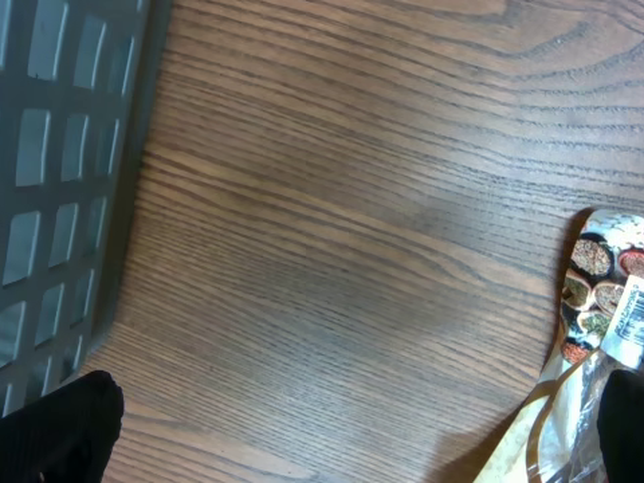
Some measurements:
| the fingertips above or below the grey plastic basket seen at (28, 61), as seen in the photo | below |
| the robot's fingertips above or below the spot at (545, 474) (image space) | above |
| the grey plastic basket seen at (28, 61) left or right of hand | left |
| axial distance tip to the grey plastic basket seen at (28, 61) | 0.07 meters |
